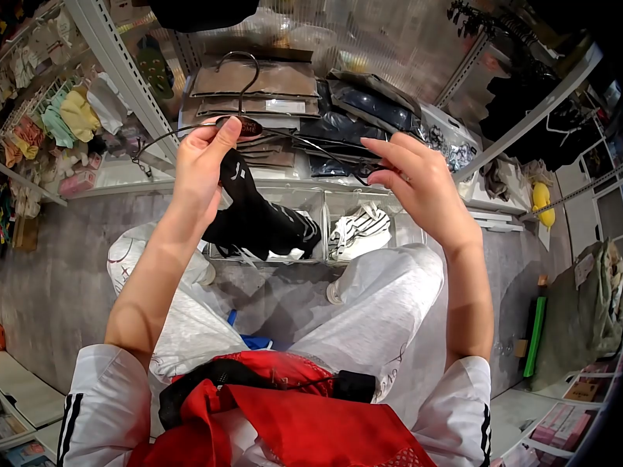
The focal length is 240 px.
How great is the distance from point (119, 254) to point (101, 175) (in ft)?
2.185

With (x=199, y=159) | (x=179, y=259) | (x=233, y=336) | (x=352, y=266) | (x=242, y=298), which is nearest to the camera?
(x=199, y=159)

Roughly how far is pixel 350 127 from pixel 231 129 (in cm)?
49.7

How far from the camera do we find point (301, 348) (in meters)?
0.453

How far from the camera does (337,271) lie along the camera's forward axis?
0.841 m

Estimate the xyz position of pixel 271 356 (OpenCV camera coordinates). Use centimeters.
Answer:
(-6.8, 22.2, 38.9)

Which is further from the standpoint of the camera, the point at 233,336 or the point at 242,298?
the point at 242,298

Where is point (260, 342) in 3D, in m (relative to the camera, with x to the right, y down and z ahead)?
(-0.119, 0.269, 0.535)

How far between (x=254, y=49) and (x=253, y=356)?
0.767 m

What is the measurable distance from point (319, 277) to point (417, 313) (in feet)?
1.621

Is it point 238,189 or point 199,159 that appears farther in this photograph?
point 238,189

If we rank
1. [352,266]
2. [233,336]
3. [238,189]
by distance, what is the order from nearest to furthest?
1. [238,189]
2. [233,336]
3. [352,266]

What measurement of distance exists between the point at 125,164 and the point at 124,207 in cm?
19.0

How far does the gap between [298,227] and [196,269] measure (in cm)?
34.1

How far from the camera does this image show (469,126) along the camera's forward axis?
32.24 inches

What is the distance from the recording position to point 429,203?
191 millimetres

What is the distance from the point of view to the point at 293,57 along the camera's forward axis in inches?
21.80

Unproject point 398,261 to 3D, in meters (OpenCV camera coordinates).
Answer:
(0.167, 0.053, 0.433)

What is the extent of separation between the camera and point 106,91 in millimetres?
345

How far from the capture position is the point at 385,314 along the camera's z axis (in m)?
0.390

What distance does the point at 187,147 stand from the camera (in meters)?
0.203

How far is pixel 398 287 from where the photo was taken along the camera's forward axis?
39.4 centimetres

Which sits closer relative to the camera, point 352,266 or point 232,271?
point 352,266
